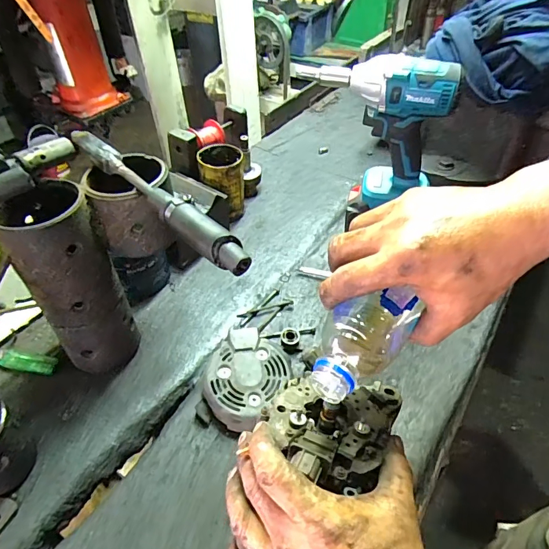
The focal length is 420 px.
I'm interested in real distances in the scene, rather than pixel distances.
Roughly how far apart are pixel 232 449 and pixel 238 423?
3.0cm

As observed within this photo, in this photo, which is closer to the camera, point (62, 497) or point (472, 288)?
point (472, 288)

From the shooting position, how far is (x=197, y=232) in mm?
358

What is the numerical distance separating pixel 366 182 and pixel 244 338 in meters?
0.285

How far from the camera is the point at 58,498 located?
1.428 ft

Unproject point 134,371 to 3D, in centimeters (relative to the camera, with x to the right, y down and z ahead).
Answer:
(-18.0, 12.5, 54.0)

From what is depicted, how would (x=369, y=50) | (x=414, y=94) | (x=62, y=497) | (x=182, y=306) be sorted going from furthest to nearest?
1. (x=369, y=50)
2. (x=182, y=306)
3. (x=414, y=94)
4. (x=62, y=497)

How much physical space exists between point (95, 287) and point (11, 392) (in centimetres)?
19.7

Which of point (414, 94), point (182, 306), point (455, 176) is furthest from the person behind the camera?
point (455, 176)

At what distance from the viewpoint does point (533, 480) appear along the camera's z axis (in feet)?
4.007

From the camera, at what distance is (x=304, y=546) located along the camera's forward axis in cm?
26.2

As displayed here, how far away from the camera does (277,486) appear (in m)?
0.272

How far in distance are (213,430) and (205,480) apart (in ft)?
0.175

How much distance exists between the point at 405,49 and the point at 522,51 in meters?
0.738

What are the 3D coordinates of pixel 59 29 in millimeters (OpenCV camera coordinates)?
(-382, -435, 744)

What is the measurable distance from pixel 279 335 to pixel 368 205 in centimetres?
22.8

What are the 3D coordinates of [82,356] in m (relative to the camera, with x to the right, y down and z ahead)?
(-0.234, 0.100, 0.510)

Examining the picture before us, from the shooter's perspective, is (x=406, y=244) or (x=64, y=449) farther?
(x=64, y=449)

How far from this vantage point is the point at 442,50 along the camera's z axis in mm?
673

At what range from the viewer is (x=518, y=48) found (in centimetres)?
60.3

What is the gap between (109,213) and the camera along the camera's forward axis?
0.423 meters

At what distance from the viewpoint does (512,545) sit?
21.06 inches

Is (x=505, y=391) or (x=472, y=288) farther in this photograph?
(x=505, y=391)
